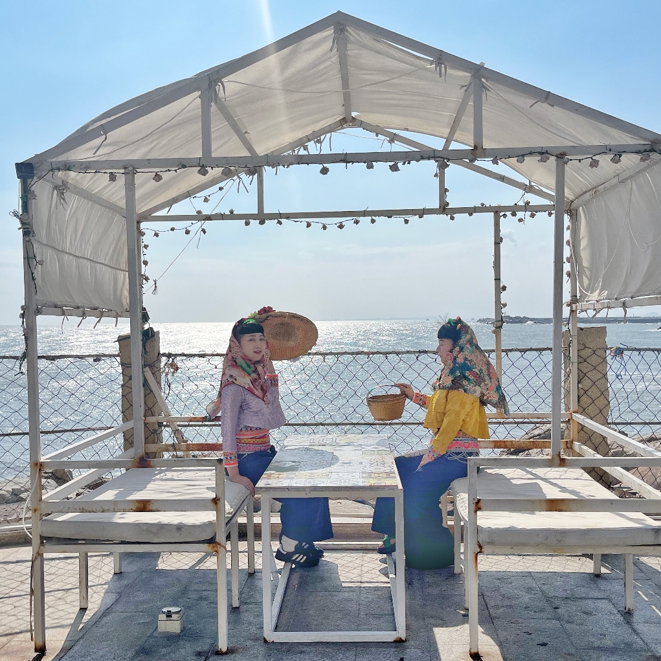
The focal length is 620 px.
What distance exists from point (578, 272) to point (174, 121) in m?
2.94

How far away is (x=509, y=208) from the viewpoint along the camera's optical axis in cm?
457

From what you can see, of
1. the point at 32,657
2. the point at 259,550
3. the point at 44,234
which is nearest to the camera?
the point at 32,657

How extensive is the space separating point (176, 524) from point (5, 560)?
218 centimetres

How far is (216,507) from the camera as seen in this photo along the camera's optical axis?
2797 mm

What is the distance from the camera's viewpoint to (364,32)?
316 centimetres

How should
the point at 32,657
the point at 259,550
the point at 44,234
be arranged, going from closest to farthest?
the point at 32,657 < the point at 44,234 < the point at 259,550

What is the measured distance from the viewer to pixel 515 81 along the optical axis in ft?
10.2

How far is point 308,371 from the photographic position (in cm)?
4253

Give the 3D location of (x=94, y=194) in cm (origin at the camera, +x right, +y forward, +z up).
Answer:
(-153, 405, 88)

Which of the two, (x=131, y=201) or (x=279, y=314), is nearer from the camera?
(x=131, y=201)

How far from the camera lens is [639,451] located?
3161mm

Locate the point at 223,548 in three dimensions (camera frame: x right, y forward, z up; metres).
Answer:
(-0.49, 2.83, -0.99)

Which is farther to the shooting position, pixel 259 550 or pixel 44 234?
pixel 259 550

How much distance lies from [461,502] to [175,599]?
1727 mm

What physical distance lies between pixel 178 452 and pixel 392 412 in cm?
149

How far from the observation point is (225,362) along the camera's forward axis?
3.80 meters

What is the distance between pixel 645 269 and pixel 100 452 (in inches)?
712

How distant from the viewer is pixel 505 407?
3.93 meters

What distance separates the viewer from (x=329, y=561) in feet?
13.5

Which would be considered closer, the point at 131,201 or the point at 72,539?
the point at 72,539

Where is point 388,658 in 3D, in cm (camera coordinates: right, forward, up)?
(27, 281, -149)

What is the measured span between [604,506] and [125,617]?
2492 millimetres
